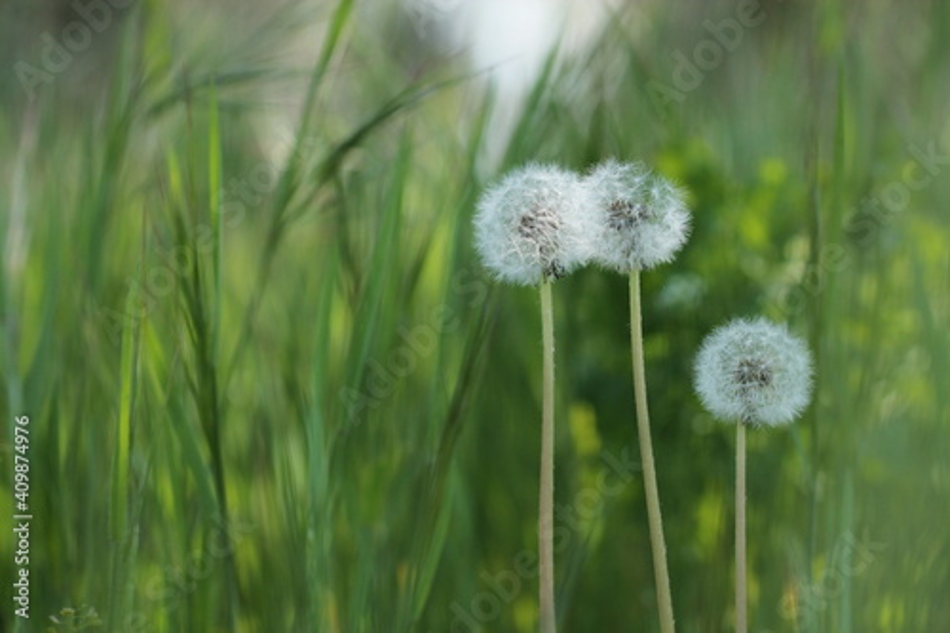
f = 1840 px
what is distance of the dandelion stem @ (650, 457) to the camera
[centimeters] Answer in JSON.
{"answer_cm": 64.2}
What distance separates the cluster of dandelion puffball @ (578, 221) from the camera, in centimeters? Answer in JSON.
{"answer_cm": 67.2}
